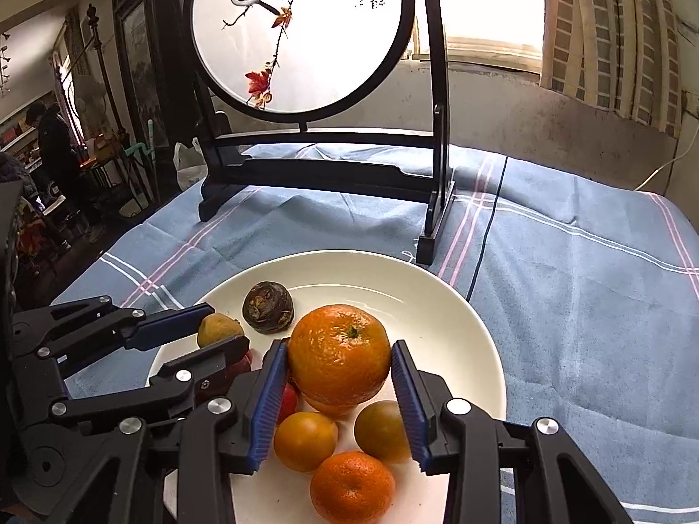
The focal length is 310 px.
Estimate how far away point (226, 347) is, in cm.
14.9
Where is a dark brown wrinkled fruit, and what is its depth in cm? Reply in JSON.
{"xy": [268, 314], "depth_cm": 24.2}
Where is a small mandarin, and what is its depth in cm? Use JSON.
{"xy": [352, 488], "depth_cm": 12.4}
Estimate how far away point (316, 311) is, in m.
0.127
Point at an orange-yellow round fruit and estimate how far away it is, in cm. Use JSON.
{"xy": [306, 441], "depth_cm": 15.1}
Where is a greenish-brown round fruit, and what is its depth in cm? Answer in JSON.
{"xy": [381, 430], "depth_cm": 15.2}
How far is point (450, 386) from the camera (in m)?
0.191
